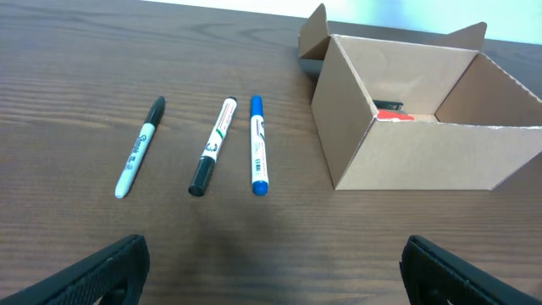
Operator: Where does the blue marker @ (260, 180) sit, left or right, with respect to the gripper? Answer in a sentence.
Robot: To bring the tool in line with the blue marker @ (260, 180), nudge it left.
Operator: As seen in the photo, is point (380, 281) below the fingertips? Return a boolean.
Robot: True.
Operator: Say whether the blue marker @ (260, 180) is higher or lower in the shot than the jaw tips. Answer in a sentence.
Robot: The blue marker @ (260, 180) is higher in the shot.
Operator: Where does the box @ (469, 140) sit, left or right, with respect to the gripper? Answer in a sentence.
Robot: To bring the tool in line with the box @ (469, 140), nudge it right.
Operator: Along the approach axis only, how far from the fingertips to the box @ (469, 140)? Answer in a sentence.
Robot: The remaining forward travel before the fingers are even with the box @ (469, 140) is 0.144 m.
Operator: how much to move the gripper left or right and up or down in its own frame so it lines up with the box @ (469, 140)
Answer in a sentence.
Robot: To line the gripper up with the box @ (469, 140) in its own frame, it should move 0.169 m right and 0.021 m down.
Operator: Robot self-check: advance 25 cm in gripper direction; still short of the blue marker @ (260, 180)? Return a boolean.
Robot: false
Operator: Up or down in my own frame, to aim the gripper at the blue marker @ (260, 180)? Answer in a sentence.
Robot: In the gripper's own frame, the vertical direction toward the blue marker @ (260, 180) is down.
